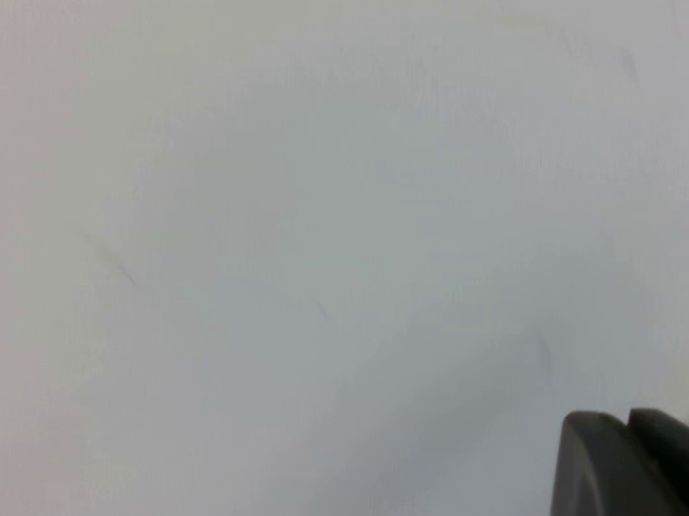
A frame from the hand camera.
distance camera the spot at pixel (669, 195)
37.4 centimeters.
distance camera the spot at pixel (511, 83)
30.2 centimeters.
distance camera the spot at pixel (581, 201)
34.5 centimeters.
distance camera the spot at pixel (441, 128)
29.3 centimeters.
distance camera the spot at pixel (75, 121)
22.7 centimeters.
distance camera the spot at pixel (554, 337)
37.5 centimeters.
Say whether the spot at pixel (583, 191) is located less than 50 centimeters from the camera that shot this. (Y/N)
Y.
